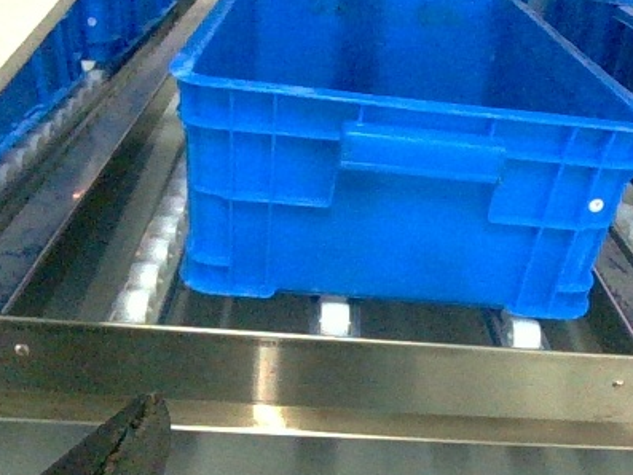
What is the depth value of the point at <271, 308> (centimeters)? Depth: 50.6cm.
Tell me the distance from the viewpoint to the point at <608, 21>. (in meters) Approximately 0.829m.
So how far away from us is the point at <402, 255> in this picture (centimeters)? 46.3cm.
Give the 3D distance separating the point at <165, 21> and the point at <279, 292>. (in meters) 0.786m or so.
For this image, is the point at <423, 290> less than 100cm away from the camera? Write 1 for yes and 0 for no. 1
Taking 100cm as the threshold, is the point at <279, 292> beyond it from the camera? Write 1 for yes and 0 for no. 0
